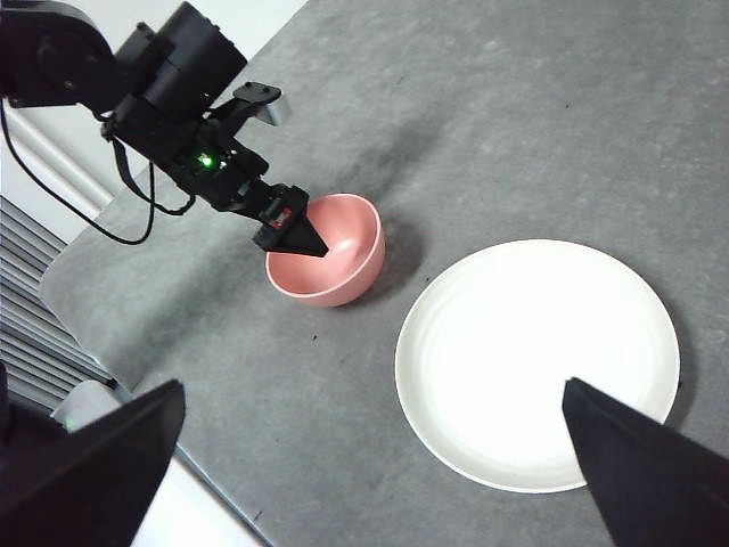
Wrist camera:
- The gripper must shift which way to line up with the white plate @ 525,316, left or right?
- right
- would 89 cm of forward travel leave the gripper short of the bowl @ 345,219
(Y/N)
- N
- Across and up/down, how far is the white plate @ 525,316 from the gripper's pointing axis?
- The gripper should go 12 cm right and 11 cm down.
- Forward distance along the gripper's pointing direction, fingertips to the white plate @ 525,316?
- About 28 cm, forward only.
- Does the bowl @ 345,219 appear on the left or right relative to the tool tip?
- My answer: left.
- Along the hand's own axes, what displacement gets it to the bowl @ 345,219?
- Using the gripper's own axes, the move from the fingertips to the bowl @ 345,219 is 3 cm left, 7 cm down and 40 cm forward.
